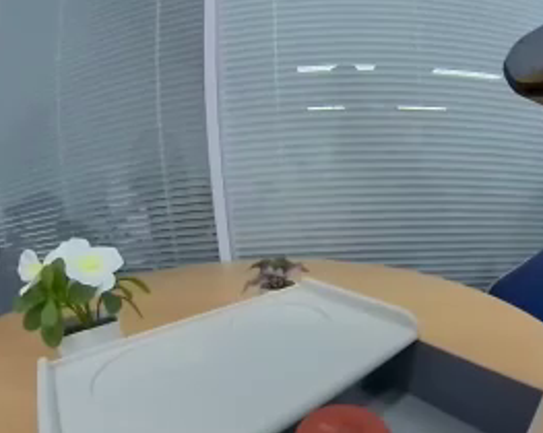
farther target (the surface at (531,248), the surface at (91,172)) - The surface at (91,172).
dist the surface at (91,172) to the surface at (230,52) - 55 centimeters.
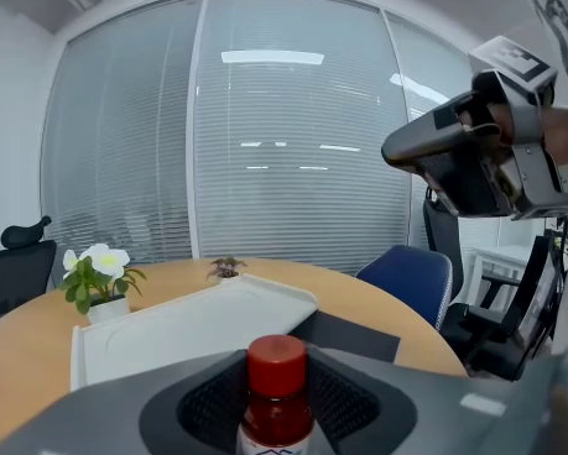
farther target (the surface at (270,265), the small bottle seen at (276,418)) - The surface at (270,265).
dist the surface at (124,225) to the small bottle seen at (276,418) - 106 centimeters.
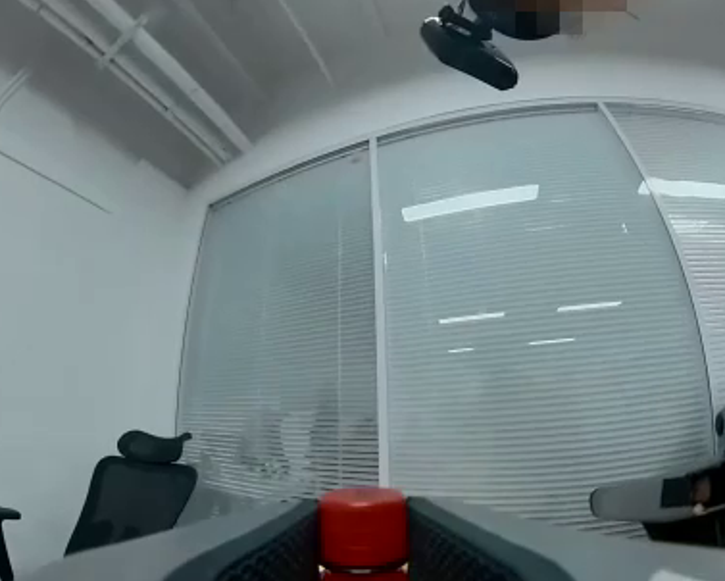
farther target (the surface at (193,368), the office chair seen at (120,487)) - The surface at (193,368).
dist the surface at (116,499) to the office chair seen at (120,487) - 5 centimeters.
